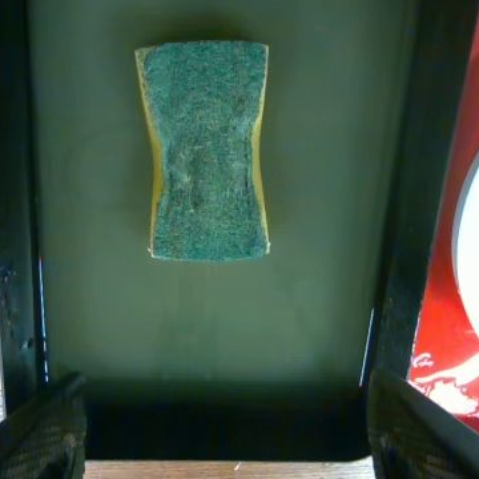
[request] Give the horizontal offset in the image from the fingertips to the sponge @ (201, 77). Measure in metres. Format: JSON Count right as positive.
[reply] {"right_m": -0.012}
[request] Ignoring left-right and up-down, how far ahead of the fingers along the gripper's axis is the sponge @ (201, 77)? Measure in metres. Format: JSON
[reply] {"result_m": 0.117}
